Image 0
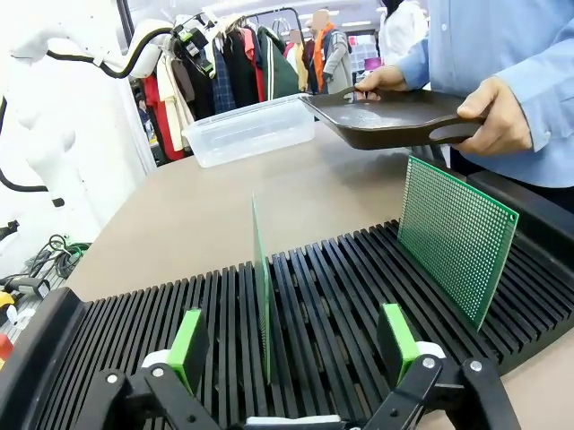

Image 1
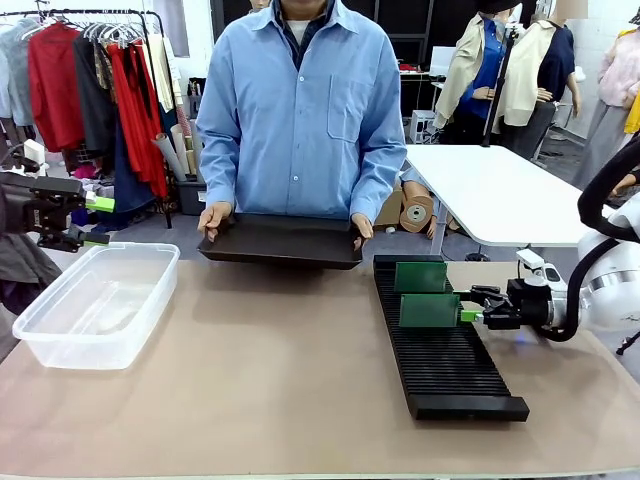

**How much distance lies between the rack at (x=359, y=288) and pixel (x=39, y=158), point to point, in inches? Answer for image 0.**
34.1 in

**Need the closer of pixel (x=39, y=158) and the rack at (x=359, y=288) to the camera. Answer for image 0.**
the rack at (x=359, y=288)

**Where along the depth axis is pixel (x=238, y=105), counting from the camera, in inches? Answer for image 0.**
72.4 in

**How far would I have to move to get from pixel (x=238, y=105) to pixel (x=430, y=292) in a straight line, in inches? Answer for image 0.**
72.6 in

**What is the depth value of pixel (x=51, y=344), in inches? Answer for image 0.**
8.5 in

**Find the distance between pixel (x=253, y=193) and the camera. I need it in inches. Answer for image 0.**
20.7 in

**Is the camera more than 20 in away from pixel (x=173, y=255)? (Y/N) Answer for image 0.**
N

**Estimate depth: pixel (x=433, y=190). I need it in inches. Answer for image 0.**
8.3 in

